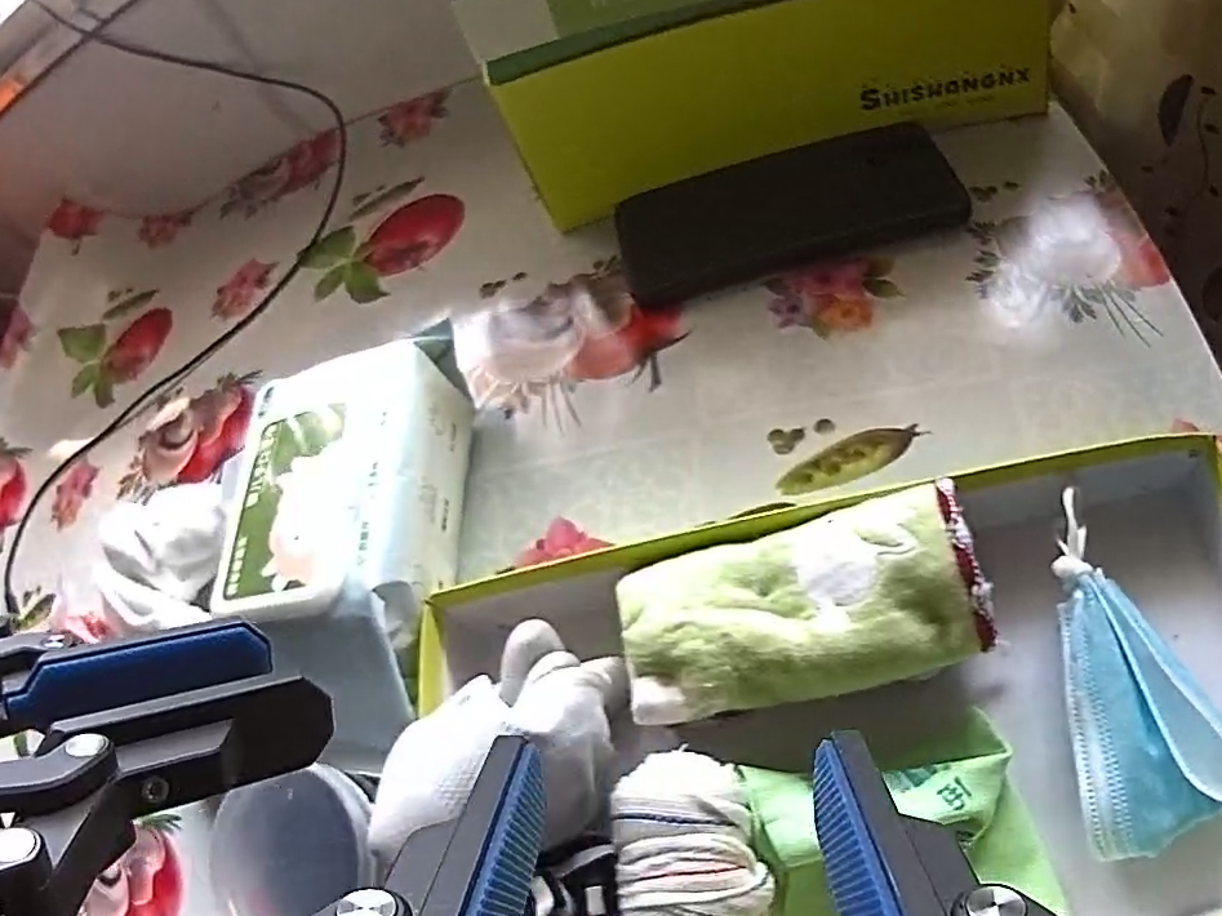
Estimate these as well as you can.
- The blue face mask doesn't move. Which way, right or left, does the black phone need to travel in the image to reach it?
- right
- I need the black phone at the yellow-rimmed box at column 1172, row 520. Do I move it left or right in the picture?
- right
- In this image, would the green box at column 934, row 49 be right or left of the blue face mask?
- left
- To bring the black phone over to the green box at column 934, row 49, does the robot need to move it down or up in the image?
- up
